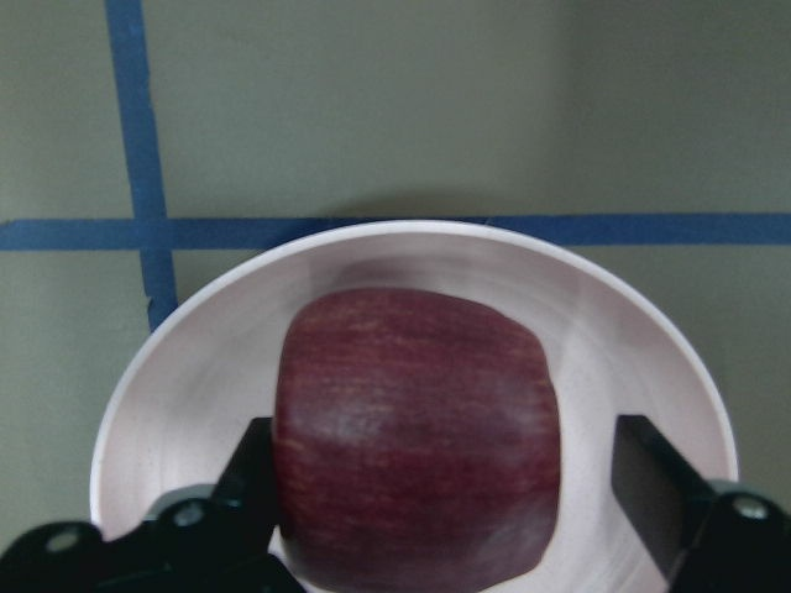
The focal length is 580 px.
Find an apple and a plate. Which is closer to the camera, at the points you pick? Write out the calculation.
Apple: pixel (415, 426), depth ≈ 11.5 cm
Plate: pixel (188, 395), depth ≈ 17.8 cm
Compare the depths: 11.5 < 17.8
Closer: apple
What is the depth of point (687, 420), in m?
0.174
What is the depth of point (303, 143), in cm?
16.8
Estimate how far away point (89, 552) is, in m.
0.094
